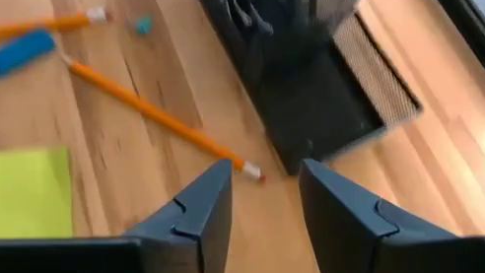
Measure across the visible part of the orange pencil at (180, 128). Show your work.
Real span ~ 18.3 cm
Edges: (63, 59), (263, 177)
Span in pixels = sqrt((263 - 63)**2 + (177 - 59)**2) = 232 px
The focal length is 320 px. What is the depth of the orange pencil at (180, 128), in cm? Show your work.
Distance = focal length * real span / span in pixels = 320 * 18.3 / 232 = 25.2 cm
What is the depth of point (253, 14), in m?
0.28
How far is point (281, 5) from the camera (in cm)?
26.9
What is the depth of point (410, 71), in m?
0.33
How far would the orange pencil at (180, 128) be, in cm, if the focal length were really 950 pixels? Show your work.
Distance = focal length * real span / span in pixels = 950 * 18.3 / 232 = 74.9 cm
